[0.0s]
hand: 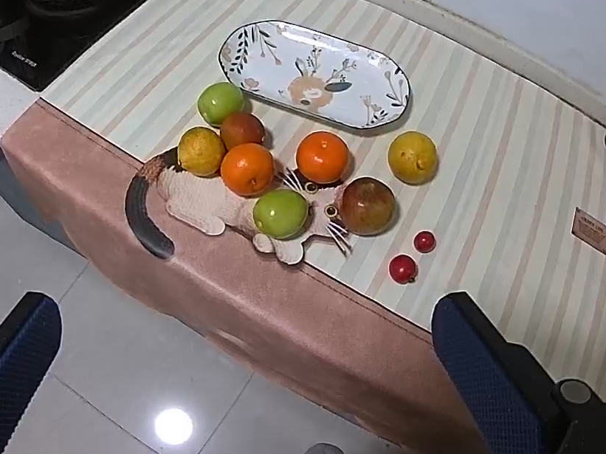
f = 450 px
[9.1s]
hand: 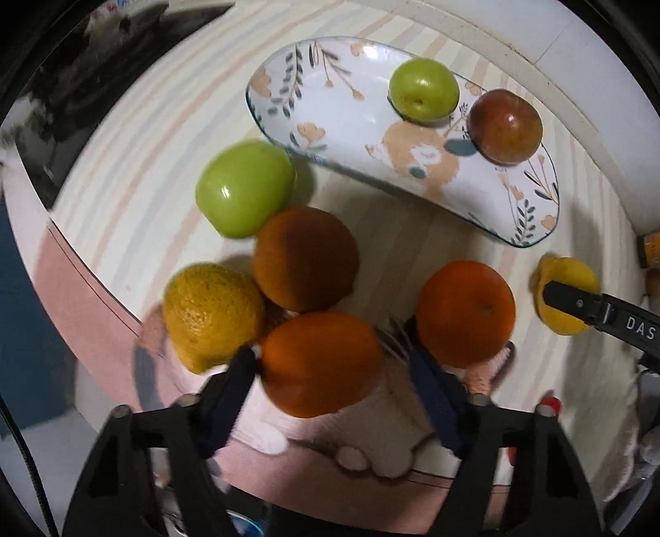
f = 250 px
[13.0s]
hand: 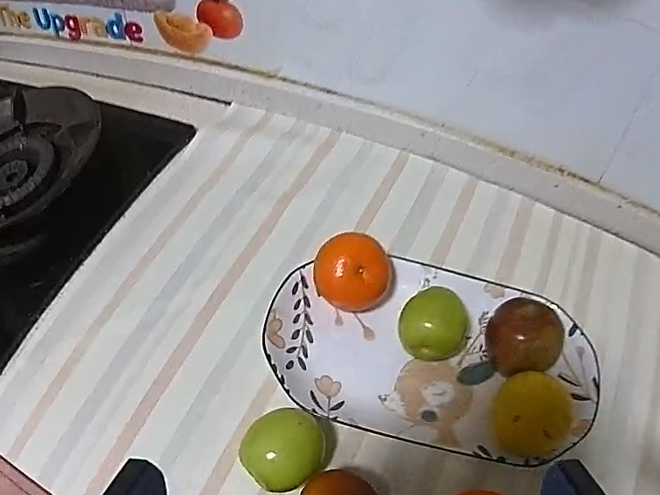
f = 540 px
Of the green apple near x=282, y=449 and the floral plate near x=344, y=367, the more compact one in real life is the green apple.
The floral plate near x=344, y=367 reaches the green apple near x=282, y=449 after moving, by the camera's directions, 4.1 cm left, 4.7 cm down and 7.9 cm back.
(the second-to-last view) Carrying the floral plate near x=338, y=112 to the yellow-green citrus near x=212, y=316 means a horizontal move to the left in the frame.
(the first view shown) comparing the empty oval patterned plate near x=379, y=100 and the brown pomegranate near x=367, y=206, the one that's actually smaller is the brown pomegranate.
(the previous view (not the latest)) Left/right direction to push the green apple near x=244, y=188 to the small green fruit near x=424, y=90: right.
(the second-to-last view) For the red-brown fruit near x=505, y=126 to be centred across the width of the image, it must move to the left.
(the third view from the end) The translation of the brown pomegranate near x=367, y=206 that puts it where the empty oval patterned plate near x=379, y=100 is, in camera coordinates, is 5.5 cm right, 13.6 cm up and 13.3 cm forward.
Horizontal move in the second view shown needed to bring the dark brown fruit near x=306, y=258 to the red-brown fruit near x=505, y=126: right.
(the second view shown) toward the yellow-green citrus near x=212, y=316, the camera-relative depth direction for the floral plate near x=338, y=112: closer
